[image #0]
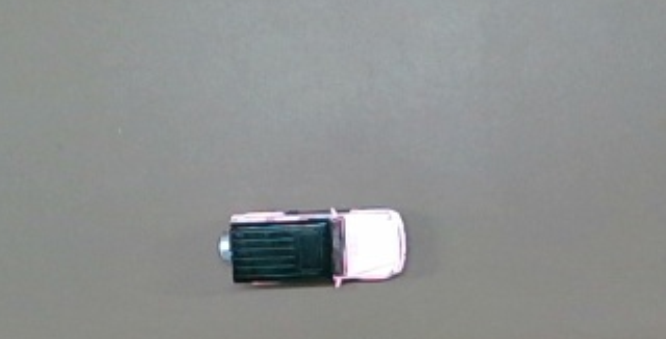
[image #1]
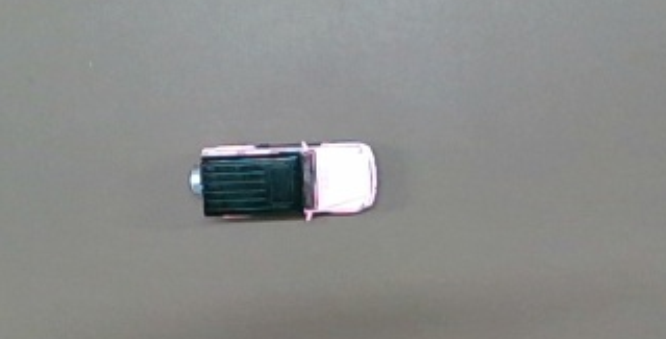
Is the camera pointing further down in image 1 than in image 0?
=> yes
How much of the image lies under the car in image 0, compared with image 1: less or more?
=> less
